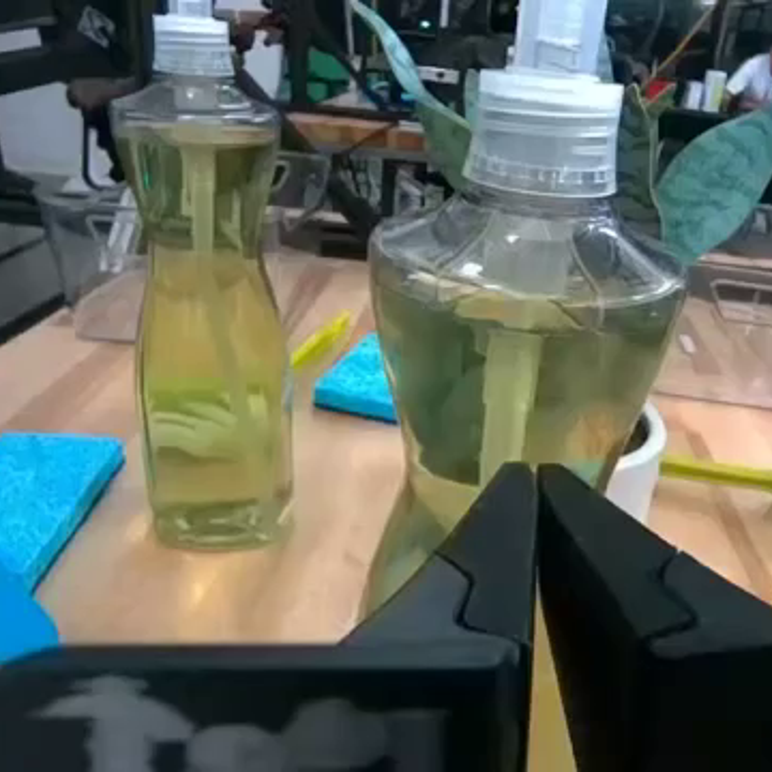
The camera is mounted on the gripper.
**Project the fingertip-to-blue sponge located at (x=350, y=387) vector onto the approach axis: how long is it?
(A) 207 mm
(B) 329 mm
(C) 525 mm
(D) 130 mm**
(B) 329 mm

**To aim at the bottle located at (x=194, y=129), where should the TCP go, across and up or down?
(A) left by 118 mm / up by 52 mm
(B) right by 118 mm / up by 52 mm
(C) left by 118 mm / down by 52 mm
(D) right by 118 mm / down by 52 mm**
(A) left by 118 mm / up by 52 mm

**How far forward until the jaws are level with the bottle located at (x=194, y=129)?
(A) 180 mm
(B) 268 mm**
(A) 180 mm

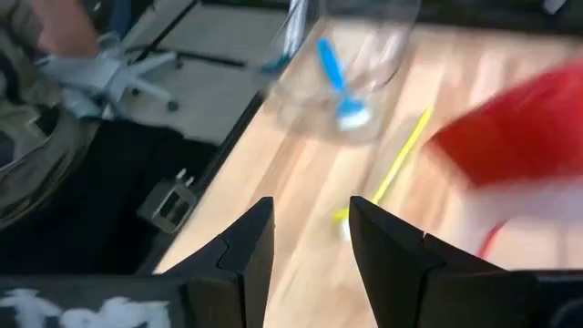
**Project the fingertip-to-blue brush located at (x=352, y=113) vector onto the approach axis: how long is it?
(A) 275 mm
(B) 155 mm**
(A) 275 mm

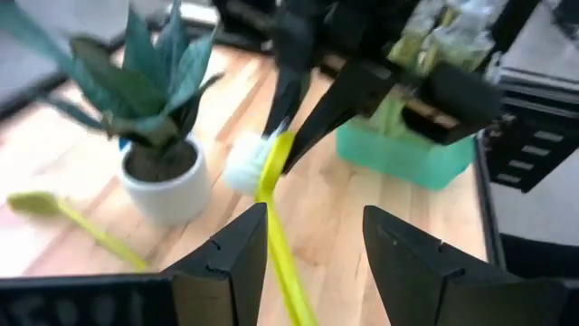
**Project the fingertip-to-white pot located at (x=172, y=200) vector onto the approach axis: how long is it?
(A) 1688 mm
(B) 392 mm
(C) 814 mm
(D) 189 mm**
(D) 189 mm

